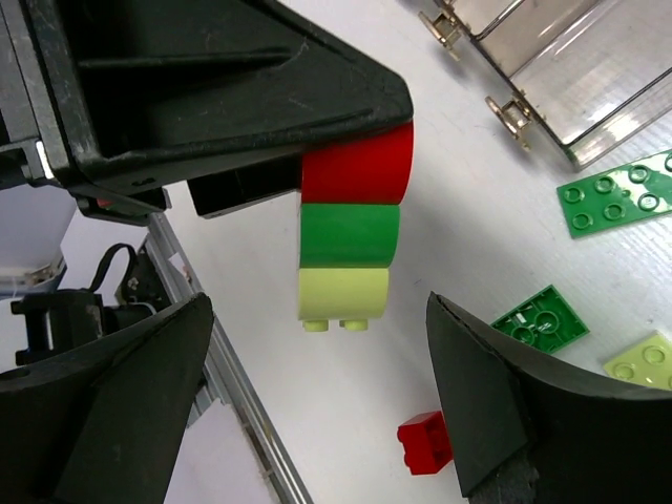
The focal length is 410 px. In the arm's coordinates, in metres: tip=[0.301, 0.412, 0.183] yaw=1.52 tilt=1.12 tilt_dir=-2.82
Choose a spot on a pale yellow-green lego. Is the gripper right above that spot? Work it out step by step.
Pale yellow-green lego: at (347, 294)
Spot straight below the gripper: (318, 303)
Offset right in the picture ≈ 0.013 m
Offset up in the picture ≈ 0.004 m
Picture right, in the arm's axes = (cos(yaw), sin(yaw)) = (cos(1.52), sin(1.52)) = (0.051, 0.999)
Picture up, in the arm's axes = (-sin(yaw), cos(yaw)) = (-0.999, 0.051)
Move = offset right × picture right + offset up × picture up = 0.013 × (0.051, 0.999) + 0.004 × (-0.999, 0.051) = (-0.003, 0.013) m
Target = tip + move = (0.301, 0.412) + (-0.003, 0.013) = (0.298, 0.425) m
Length of the move = √((-0.003)² + 0.013²) = 0.013 m
Lined up (within 0.02 m)? 0.013 < 0.02, so yes
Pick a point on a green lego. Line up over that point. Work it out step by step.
Green lego: at (544, 322)
Spot straight below the gripper: (318, 303)
Offset right in the picture ≈ 0.049 m
Offset up in the picture ≈ -0.011 m
Picture right, in the arm's axes = (cos(yaw), sin(yaw)) = (cos(1.52), sin(1.52)) = (0.051, 0.999)
Picture up, in the arm's axes = (-sin(yaw), cos(yaw)) = (-0.999, 0.051)
Move = offset right × picture right + offset up × picture up = 0.049 × (0.051, 0.999) + (-0.011) × (-0.999, 0.051) = (0.013, 0.048) m
Target = tip + move = (0.301, 0.412) + (0.013, 0.048) = (0.314, 0.460) m
Length of the move = √(0.013² + 0.048²) = 0.050 m
Lined up before the move (within 0.02 m)? 0.050 ≥ 0.02, so no
